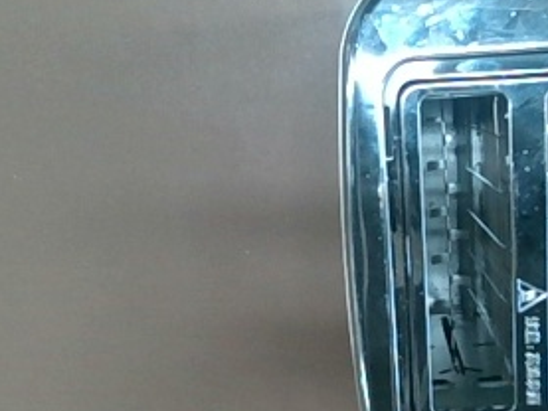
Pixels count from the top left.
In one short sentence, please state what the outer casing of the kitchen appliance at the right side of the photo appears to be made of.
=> The casing appears to be made of shiny, polished metal.
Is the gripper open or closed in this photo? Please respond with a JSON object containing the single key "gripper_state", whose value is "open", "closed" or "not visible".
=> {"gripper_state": "not visible"}
distance camera the toaster at 525,275
(Unit: inches) Digits only.
=> 12.4
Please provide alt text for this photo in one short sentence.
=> A shiny toaster with an empty slot, partly in view on a plain brownish-grey surface.
Check whether the distance from the camera to the point at 434,109 is below 6 inches.
=> no
